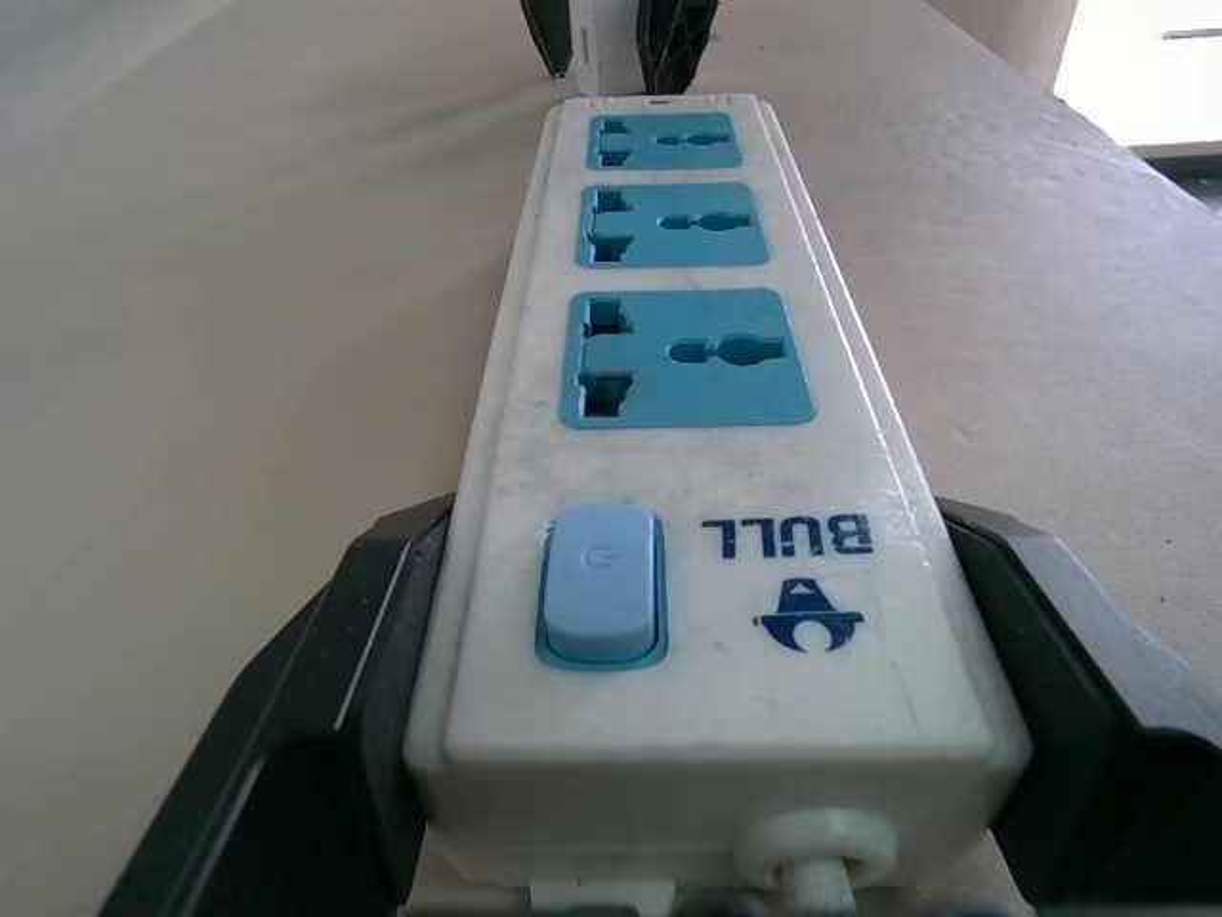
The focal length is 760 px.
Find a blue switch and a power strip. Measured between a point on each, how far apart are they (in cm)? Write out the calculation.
Blue switch: at (604, 583), depth: about 7.2 cm
Power strip: at (711, 669), depth: about 6.9 cm
Offset in the image plane: about 1.2 cm
Depth offset = 7.2 - 6.9 = 0.3 cm
Total distance = sqrt(offset in the image plane^2 + depth offset^2) = sqrt(1.2^2 + 0.3^2) = 1.2 cm
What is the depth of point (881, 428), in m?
0.091
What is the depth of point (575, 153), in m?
0.164
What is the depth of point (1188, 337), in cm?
15.4
